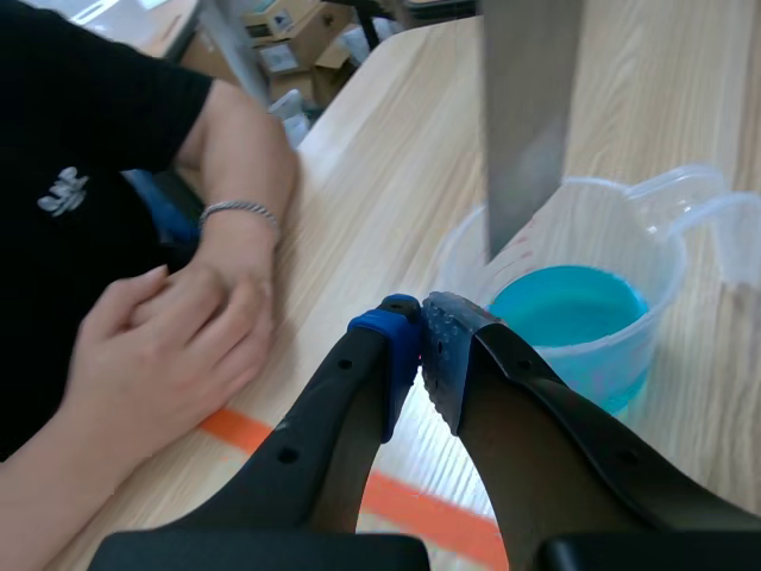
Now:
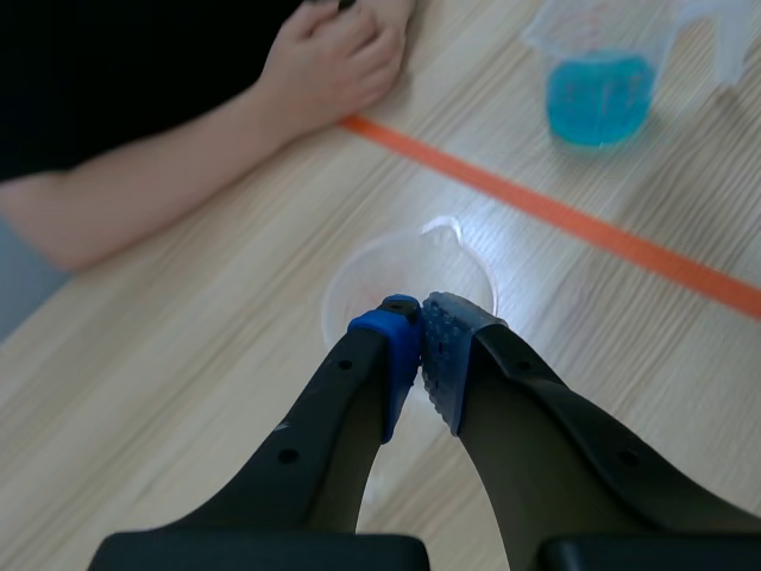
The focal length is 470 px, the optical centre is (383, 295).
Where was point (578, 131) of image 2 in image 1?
hidden
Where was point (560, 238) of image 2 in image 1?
out of view
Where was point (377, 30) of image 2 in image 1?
[225, 294]
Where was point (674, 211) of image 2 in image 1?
out of view
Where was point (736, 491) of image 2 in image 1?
out of view
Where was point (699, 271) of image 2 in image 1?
out of view
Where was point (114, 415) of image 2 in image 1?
out of view
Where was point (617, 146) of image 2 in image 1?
[624, 413]
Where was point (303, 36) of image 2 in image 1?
[115, 330]
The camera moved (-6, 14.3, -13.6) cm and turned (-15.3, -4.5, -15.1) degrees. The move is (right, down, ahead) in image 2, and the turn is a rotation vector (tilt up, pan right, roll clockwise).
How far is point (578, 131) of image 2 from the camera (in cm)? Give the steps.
Same point in image 1: hidden, so can't triangulate
Depth by eye ≈ 35.1 cm
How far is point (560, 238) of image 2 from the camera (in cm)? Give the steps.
Same point in image 1: out of view, so can't triangulate
Depth by eye ≈ 33.6 cm
